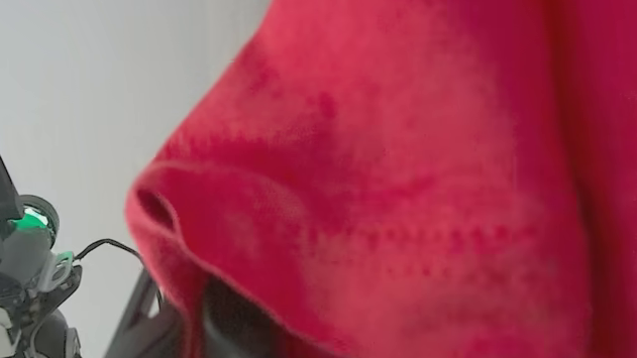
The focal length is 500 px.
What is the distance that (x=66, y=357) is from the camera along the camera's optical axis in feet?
0.816

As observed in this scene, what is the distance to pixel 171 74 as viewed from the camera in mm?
676

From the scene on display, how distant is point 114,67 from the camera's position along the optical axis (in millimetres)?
650

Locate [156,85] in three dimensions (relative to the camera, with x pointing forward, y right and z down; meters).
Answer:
(0.674, -0.222, -0.134)

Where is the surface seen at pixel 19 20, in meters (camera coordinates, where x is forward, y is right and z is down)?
(0.605, -0.392, -0.218)

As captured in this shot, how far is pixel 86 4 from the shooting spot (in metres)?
0.624

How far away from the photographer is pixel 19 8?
1.974 feet

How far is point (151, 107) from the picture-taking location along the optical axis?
2.225ft

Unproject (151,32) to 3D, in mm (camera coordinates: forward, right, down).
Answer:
(657, -222, -201)

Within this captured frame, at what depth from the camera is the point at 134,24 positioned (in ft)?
2.125

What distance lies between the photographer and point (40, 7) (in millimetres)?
609

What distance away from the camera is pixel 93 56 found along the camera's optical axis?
63.9 centimetres
